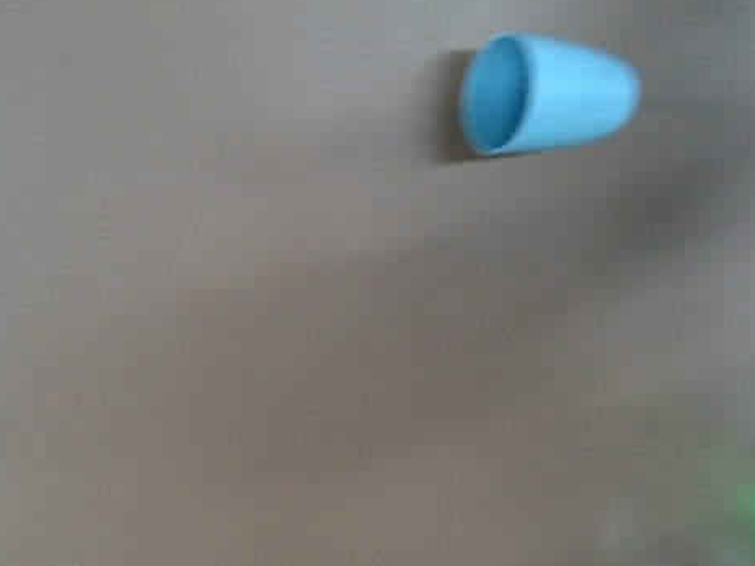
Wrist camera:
Estimate the actual length of the cup at (537, 93). Answer: approximately 140 mm
What's the cup at (537, 93)'s width? Answer: approximately 72 mm
What's the camera depth reading for the cup at (537, 93)? Answer: approximately 423 mm
